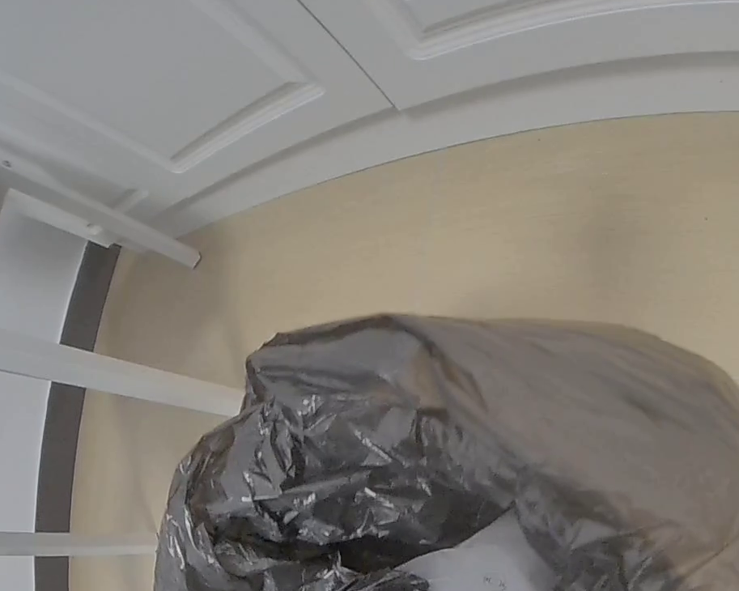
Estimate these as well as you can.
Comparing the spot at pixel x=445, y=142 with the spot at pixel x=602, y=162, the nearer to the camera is the spot at pixel x=602, y=162.
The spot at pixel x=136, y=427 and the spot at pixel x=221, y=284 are 33.2 centimeters apart.
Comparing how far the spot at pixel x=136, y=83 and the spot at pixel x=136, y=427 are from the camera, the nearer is the spot at pixel x=136, y=83.
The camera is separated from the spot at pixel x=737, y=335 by 23.6 centimeters.
